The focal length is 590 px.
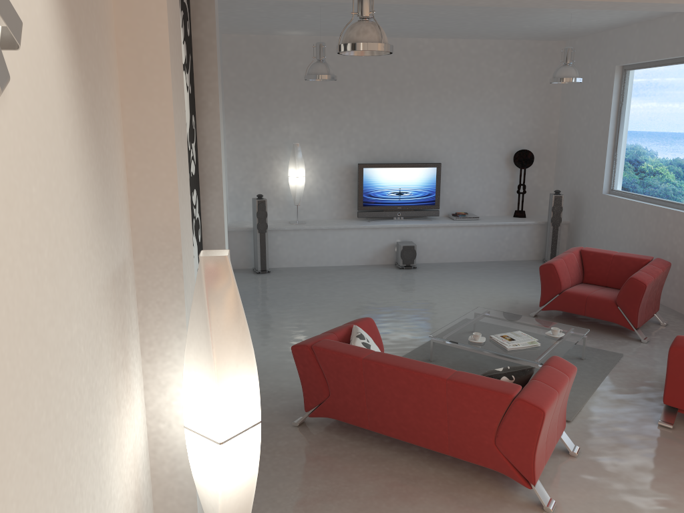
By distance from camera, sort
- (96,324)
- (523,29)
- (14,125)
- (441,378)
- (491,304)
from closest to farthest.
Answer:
(14,125) → (96,324) → (441,378) → (491,304) → (523,29)

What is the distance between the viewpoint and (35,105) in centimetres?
144

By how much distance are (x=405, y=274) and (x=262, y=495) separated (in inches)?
218

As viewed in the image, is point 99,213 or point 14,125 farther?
point 99,213

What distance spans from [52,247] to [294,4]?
5721 millimetres

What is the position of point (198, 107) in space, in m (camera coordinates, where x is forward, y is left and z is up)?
(5.03, 1.22, 1.26)

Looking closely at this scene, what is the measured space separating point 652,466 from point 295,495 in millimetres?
2404

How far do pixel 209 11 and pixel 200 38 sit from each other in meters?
0.23

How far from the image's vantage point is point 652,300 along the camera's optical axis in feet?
21.3

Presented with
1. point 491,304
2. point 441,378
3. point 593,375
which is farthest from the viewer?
point 491,304

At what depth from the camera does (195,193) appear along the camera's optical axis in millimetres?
4839

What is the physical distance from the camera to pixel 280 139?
9388mm

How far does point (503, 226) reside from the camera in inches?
377

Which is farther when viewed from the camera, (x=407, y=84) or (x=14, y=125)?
(x=407, y=84)

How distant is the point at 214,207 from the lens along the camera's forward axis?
5.24 metres

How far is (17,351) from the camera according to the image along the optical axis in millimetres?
1301

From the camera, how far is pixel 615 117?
8.47 meters

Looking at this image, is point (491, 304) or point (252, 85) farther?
point (252, 85)

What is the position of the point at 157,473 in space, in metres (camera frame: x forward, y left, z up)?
(2.72, 0.85, -1.00)

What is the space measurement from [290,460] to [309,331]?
2503 millimetres

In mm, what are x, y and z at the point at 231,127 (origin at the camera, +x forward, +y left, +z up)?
(9246, 1725, 2007)

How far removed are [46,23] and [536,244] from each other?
9.11m

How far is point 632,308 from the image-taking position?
6.19m
